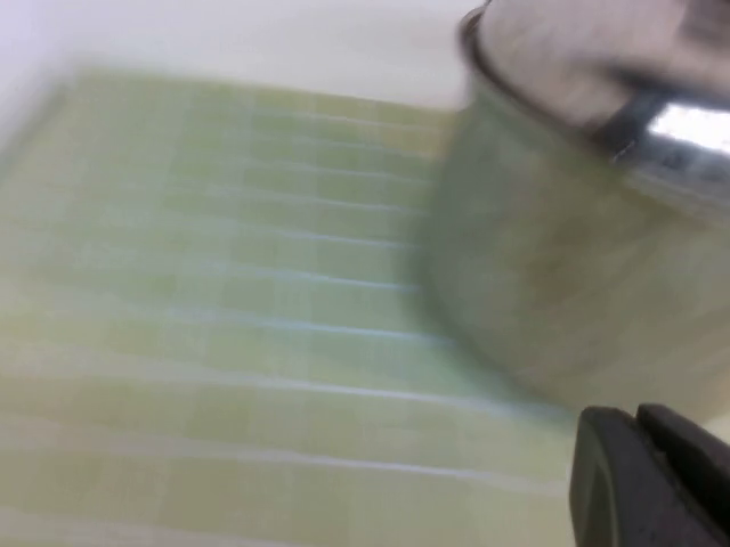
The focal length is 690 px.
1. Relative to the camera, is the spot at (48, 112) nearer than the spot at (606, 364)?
No.
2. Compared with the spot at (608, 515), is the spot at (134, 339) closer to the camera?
No.
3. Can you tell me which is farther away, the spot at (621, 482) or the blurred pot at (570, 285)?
The blurred pot at (570, 285).
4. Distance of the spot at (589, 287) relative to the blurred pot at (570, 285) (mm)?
8 millimeters.
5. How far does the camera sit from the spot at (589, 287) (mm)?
302 millimeters.
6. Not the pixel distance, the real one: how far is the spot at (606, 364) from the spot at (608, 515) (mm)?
242 millimeters.
